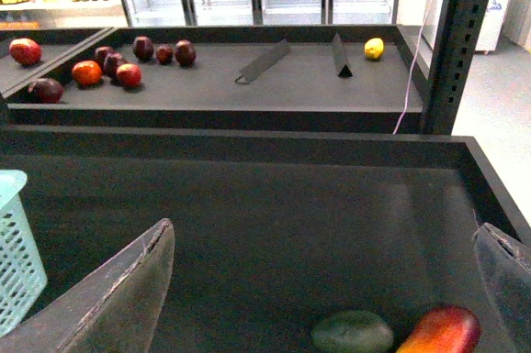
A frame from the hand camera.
Prompt: find the forward offset of the green avocado from the fingertips along the gripper's axis
Use inches.
Response: 7.7 inches

Prompt: To get the green avocado straight ahead of the gripper, up or down in its camera view?
Response: down

Prompt: On which side, left or right, of the fingers is the green avocado?
Response: right

